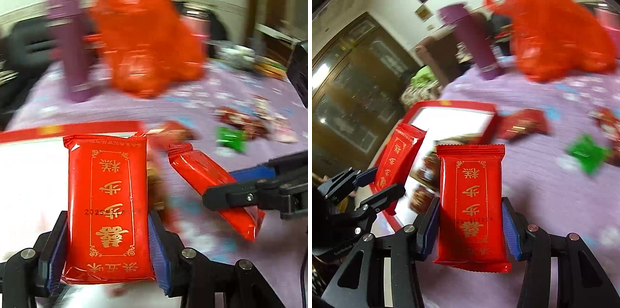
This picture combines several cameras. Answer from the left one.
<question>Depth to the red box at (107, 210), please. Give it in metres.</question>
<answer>The depth is 0.115 metres.</answer>
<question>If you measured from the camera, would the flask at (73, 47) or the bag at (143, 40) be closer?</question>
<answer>The flask.</answer>
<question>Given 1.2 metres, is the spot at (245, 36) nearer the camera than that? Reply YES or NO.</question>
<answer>NO</answer>
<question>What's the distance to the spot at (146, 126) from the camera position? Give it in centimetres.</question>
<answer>Estimated at 32.5 centimetres.</answer>
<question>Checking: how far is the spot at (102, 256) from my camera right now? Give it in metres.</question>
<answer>I'd say 0.099 metres.</answer>
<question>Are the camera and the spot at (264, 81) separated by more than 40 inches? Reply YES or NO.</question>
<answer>NO</answer>
